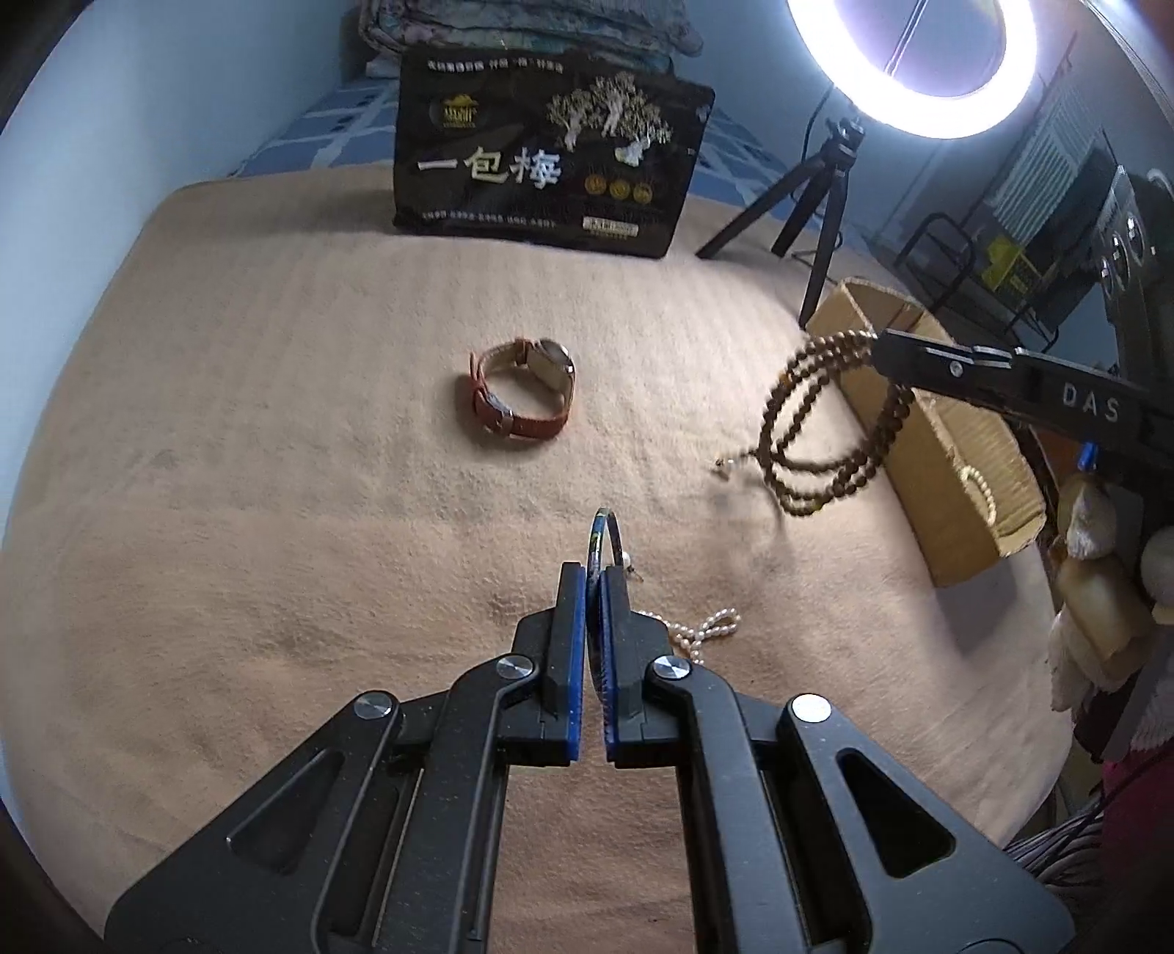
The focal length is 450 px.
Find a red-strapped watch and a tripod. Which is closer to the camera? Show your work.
Red-strapped watch: pixel (544, 359), depth ≈ 24.9 cm
Tripod: pixel (825, 173), depth ≈ 30.3 cm
Depths: 24.9 < 30.3
Closer to the camera: red-strapped watch
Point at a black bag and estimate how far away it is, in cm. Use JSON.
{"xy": [569, 150], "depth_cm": 28.7}
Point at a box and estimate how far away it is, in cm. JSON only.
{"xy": [955, 432], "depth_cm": 35.1}
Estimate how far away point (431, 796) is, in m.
0.048
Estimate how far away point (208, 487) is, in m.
0.172
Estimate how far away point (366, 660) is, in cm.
16.0
